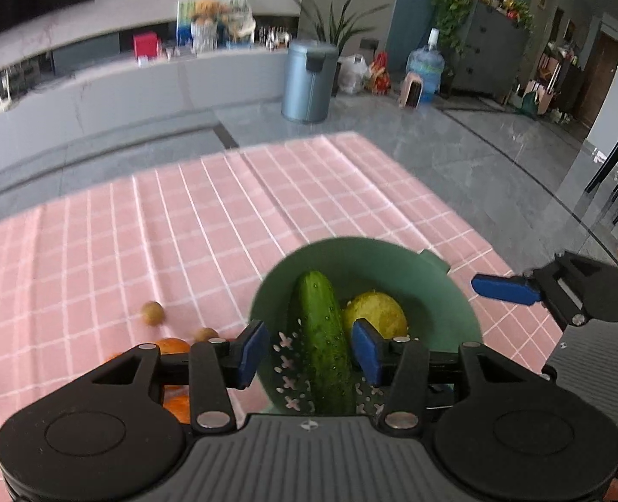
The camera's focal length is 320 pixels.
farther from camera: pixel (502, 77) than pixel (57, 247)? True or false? true
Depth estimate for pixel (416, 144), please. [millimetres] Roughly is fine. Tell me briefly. The camera sees pixel (416, 144) at a depth of 1538 mm.
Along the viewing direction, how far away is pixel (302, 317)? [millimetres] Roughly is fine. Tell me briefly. Pixel (302, 317) sits 267 mm from the camera.
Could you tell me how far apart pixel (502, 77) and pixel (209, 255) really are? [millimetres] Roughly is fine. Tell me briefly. The vector from pixel (502, 77) to pixel (209, 255) has a length of 3289 mm.
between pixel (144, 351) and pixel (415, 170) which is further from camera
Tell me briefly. Out of pixel (144, 351) and pixel (415, 170), the one further from the camera is pixel (415, 170).
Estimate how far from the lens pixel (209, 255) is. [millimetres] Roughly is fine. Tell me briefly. Pixel (209, 255) is at a depth of 362 mm.
